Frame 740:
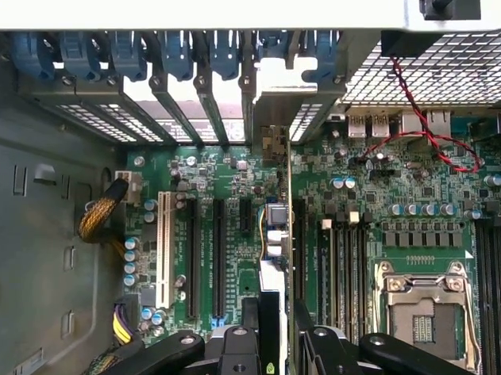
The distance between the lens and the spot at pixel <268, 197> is 246 millimeters.
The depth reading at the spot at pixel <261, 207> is 246 millimeters.
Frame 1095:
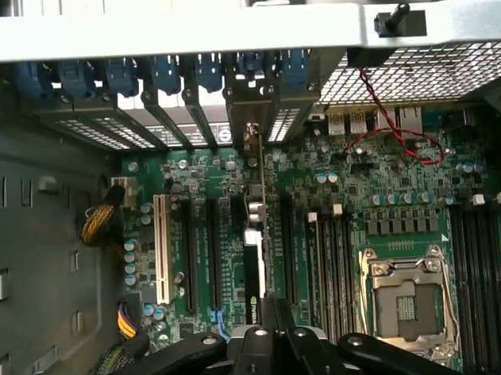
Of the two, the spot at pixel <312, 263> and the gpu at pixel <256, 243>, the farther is the spot at pixel <312, 263>.
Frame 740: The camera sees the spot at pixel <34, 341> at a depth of 154 millimeters.
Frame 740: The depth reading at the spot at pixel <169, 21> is 101 millimeters.
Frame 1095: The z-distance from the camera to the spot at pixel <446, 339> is 254 millimeters.
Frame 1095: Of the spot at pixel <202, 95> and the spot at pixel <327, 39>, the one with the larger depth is the spot at pixel <202, 95>.
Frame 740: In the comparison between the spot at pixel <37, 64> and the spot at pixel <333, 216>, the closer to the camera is the spot at pixel <37, 64>.
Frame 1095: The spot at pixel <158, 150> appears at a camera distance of 262 millimeters.
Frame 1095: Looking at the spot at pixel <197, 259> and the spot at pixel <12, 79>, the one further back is the spot at pixel <197, 259>.
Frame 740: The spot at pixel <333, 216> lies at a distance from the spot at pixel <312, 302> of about 68 millimeters.
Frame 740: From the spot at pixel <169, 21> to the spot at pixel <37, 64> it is 70 millimeters.
